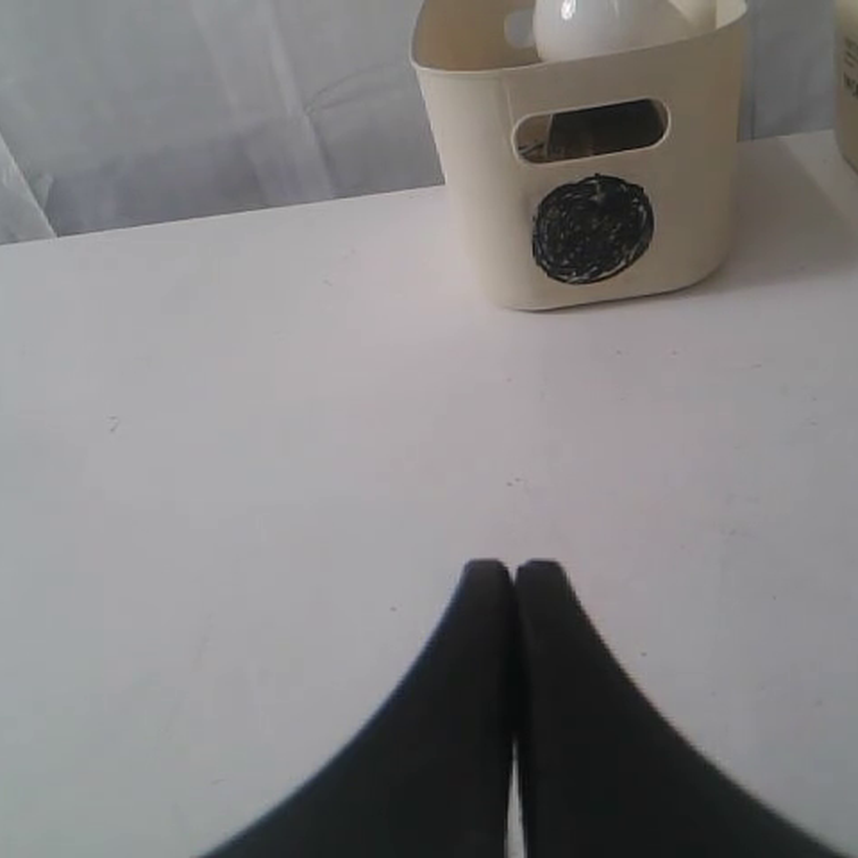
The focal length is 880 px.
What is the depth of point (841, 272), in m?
0.506
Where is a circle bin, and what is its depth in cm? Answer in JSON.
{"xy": [588, 168], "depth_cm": 45.0}
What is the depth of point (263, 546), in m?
0.383
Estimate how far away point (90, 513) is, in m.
0.420
